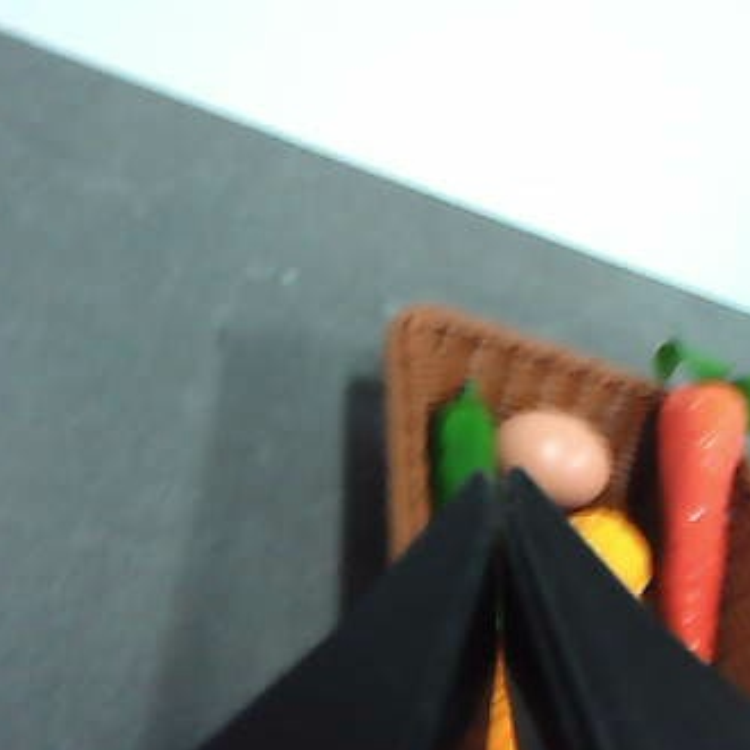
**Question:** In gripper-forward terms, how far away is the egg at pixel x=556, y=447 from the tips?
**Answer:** 31.5 centimeters more.

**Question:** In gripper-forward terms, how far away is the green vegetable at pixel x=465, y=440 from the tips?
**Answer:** 29.4 centimeters more.

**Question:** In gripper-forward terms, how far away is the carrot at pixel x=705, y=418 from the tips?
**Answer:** 33.8 centimeters more.

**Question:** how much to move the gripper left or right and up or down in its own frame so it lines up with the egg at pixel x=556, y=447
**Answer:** It's 2.6 centimeters right and 18.5 centimeters down in the gripper's frame.

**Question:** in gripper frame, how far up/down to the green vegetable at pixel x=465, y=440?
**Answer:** It's 16.9 centimeters down in the gripper's frame.

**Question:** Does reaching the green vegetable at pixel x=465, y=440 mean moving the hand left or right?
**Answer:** Left, as far as I can tell.

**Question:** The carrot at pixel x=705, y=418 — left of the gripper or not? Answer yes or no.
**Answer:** No

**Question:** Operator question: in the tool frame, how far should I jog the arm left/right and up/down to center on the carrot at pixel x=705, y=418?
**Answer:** You'd move 10.0 centimeters right and 18.2 centimeters down.

